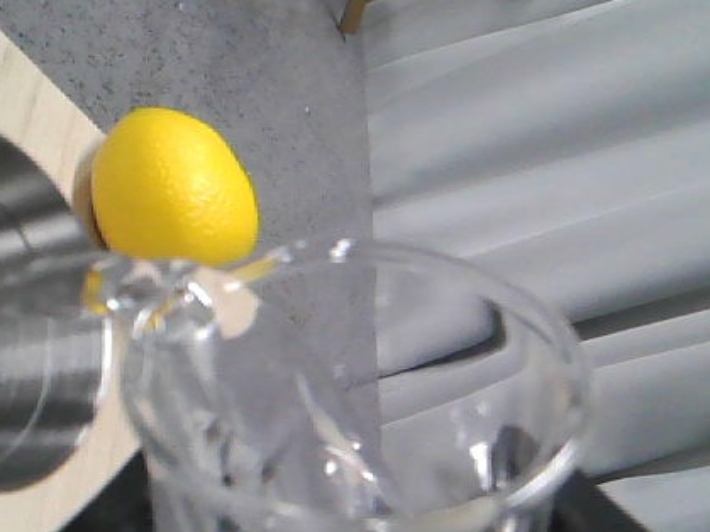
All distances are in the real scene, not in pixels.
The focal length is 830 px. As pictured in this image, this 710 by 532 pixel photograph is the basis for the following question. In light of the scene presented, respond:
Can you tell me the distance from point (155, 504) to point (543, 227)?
2.176 ft

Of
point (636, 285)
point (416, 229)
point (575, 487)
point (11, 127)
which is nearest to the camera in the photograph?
point (575, 487)

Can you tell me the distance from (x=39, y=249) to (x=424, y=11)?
33.71 inches

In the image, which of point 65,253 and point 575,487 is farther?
point 65,253

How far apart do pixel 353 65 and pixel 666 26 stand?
308 millimetres

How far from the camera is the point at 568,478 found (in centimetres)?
9.8

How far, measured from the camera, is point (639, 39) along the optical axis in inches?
29.72

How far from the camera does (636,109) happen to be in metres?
0.754

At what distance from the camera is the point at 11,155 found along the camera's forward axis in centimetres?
10.9

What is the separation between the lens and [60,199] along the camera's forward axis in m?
0.116

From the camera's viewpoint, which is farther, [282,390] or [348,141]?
[348,141]

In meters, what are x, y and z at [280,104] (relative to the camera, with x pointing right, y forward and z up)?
(-0.059, 0.657, 0.128)

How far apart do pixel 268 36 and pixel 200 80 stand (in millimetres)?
154

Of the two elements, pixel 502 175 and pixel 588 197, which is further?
pixel 502 175

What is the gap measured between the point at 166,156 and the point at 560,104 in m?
0.523

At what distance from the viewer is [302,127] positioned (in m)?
0.687

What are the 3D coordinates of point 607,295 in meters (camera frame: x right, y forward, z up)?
(0.200, 0.658, -0.023)

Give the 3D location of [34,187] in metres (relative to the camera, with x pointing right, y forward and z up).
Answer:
(-0.044, 0.113, 0.011)

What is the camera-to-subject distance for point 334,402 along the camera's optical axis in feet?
0.378

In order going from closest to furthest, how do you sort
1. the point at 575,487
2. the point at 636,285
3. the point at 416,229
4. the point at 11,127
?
the point at 575,487, the point at 11,127, the point at 636,285, the point at 416,229

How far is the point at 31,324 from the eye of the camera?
0.119 metres

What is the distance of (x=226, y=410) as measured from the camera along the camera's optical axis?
0.100m

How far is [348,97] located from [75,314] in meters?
0.734
